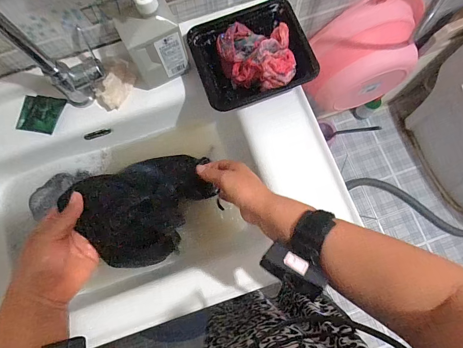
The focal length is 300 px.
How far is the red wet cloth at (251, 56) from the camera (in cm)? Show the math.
Endpoints: (219, 56), (294, 56)
Physical span ≈ 12.7 cm
Span in the image = 294 − 219 = 75 px
Depth = focal length × physical span ÷ span in the image = 300 × 12.7 ÷ 75 = 50.8 cm
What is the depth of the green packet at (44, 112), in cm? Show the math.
Endpoints: (15, 128), (66, 100)
Physical span ≈ 10.7 cm
Span in the image = √((66 − 15)² + (128 − 100)²) = 58 px
Depth = focal length × physical span ÷ span in the image = 300 × 10.7 ÷ 58 = 55.3 cm
